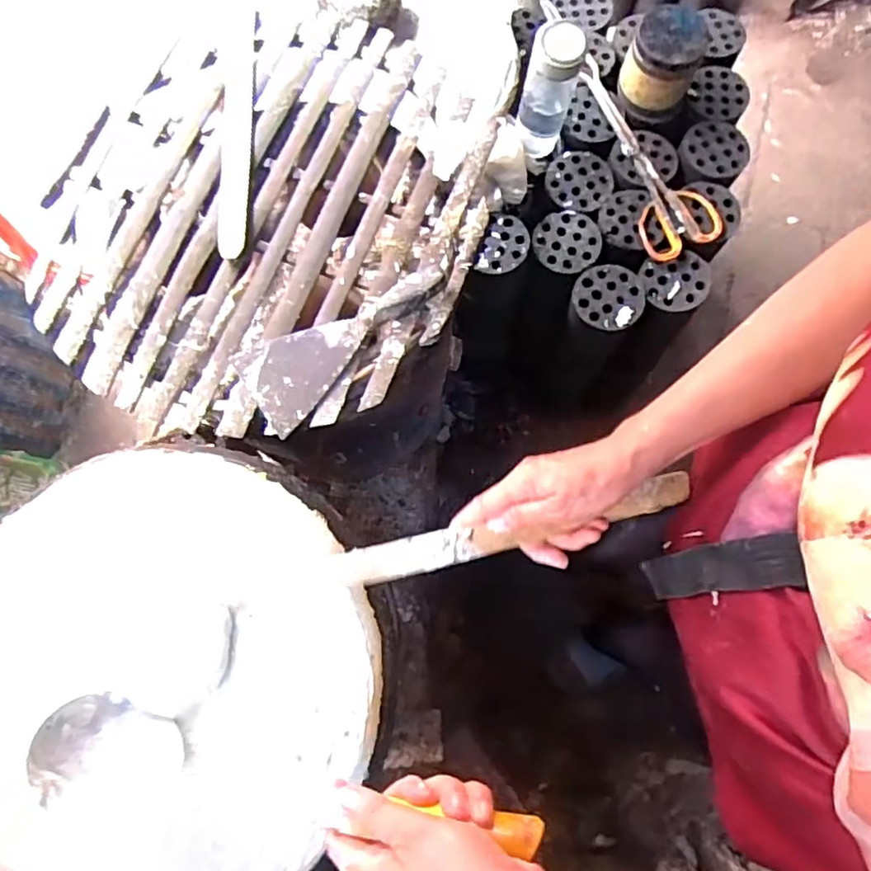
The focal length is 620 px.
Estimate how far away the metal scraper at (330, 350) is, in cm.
58.4
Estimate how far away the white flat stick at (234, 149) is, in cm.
69.1
